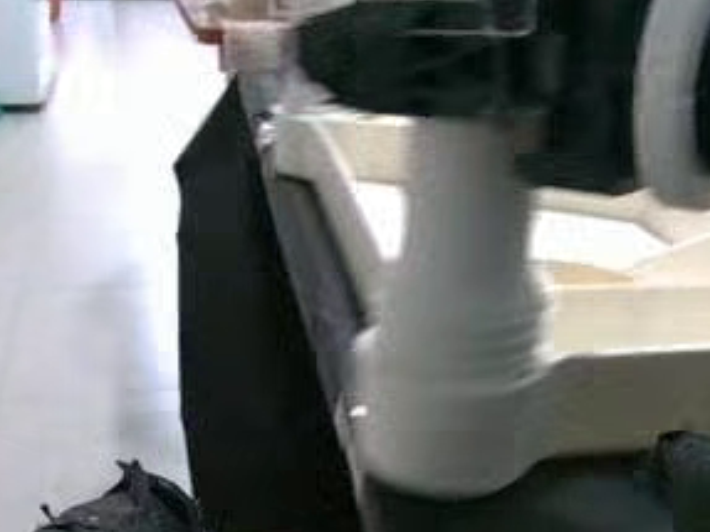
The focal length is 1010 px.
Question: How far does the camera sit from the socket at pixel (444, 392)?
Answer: 10.8 in

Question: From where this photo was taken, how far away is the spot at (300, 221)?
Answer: 20.0 in

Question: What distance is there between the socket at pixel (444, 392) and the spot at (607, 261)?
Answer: 6.9 in

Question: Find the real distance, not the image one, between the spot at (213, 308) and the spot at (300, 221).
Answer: 15.6 in

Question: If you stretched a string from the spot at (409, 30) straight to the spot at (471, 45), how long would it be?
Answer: 0.6 in

